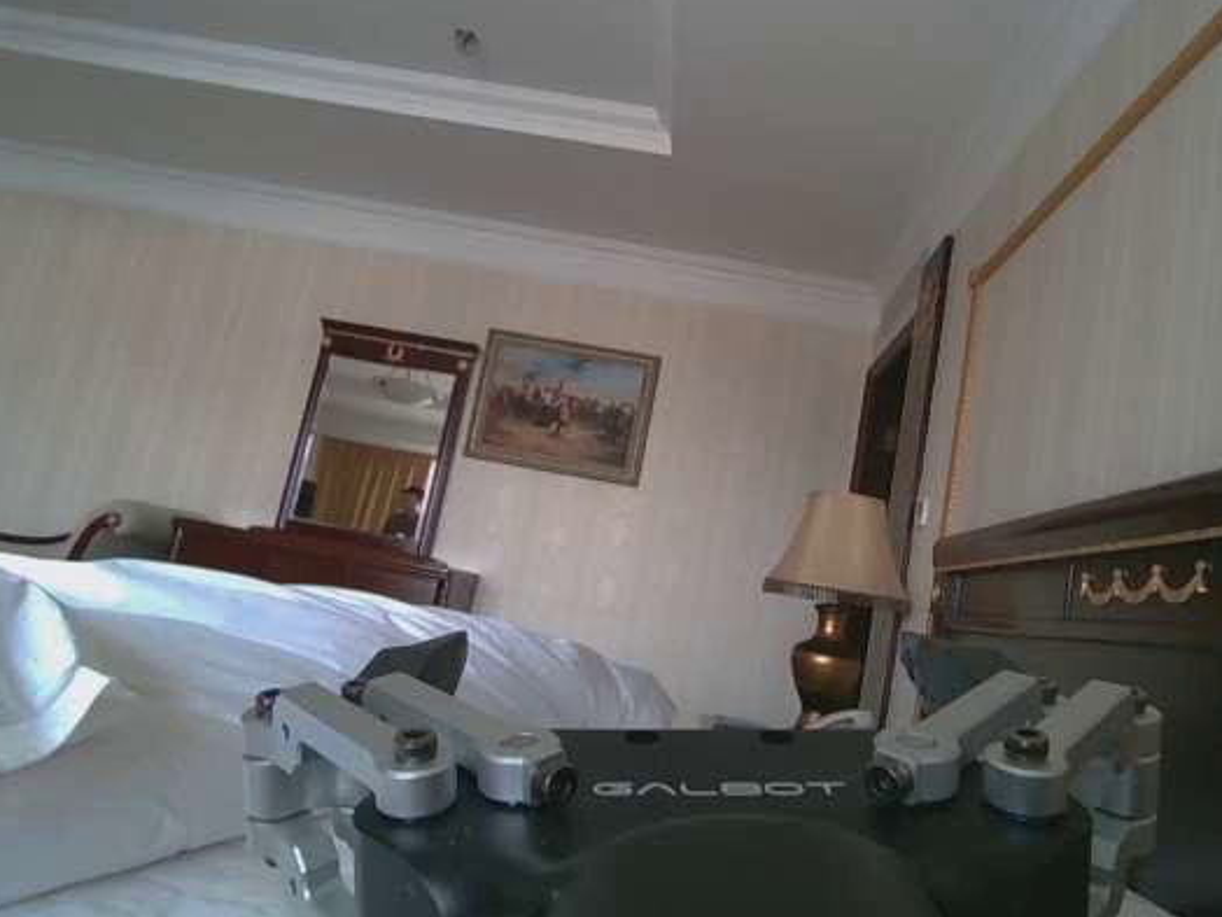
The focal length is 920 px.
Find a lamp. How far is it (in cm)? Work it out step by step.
Position in the image: (836, 563)
Edges: (810, 496), (860, 686)
Apparent size = √((860 − 810)² + (686 − 496)²) = 196 px
True size ≈ 55.9 cm
Distance from the camera = focal length × true size ÷ apparent size = 920 × 55.9 ÷ 196 = 262.4 cm
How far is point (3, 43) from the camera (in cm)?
338.6
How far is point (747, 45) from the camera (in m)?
2.612
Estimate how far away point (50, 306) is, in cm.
424.4
